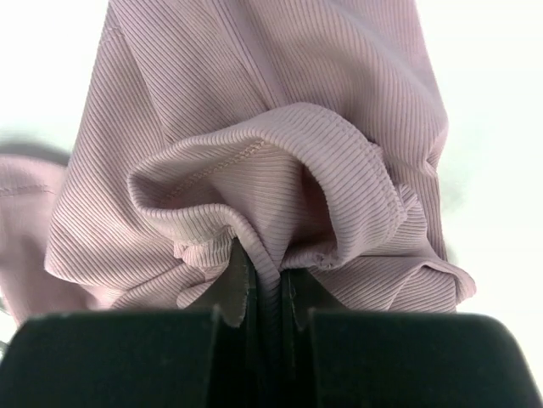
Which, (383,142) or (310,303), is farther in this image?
(383,142)

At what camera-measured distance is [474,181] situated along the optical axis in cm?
14.4

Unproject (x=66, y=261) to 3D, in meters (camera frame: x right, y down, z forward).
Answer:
(-0.089, 0.023, 0.140)

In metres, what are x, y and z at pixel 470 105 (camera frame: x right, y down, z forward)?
(0.079, -0.041, 0.133)

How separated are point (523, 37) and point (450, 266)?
0.296 feet

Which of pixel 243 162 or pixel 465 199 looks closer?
pixel 243 162

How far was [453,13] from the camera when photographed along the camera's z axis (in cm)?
12.1

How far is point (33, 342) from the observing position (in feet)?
0.106

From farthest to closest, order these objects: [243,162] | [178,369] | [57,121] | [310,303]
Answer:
[57,121], [243,162], [310,303], [178,369]

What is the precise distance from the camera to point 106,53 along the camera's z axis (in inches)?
4.79

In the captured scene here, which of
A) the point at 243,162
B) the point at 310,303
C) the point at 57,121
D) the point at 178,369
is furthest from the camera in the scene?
the point at 57,121

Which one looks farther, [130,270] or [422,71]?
[130,270]

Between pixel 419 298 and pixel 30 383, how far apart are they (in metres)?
0.131

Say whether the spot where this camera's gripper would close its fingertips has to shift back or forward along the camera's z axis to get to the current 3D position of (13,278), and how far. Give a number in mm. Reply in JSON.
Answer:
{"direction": "forward", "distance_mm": 20}

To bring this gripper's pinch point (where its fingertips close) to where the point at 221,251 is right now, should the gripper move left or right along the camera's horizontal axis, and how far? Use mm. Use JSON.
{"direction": "left", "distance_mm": 19}

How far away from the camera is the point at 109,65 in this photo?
0.123m

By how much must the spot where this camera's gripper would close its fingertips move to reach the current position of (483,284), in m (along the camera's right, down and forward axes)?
(0.106, 0.019, 0.015)

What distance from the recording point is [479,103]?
0.132 meters

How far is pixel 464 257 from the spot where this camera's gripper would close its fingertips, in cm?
9.4

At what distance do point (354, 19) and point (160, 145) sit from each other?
8.3 cm

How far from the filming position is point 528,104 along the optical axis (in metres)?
0.132

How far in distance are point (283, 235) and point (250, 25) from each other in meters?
0.072

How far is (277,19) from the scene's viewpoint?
10.9 cm

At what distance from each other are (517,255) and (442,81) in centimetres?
9.2

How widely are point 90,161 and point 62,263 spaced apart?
47 millimetres

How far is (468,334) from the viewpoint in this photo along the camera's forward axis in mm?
33

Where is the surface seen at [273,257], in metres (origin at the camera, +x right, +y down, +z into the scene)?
(0.000, 0.015, 0.104)
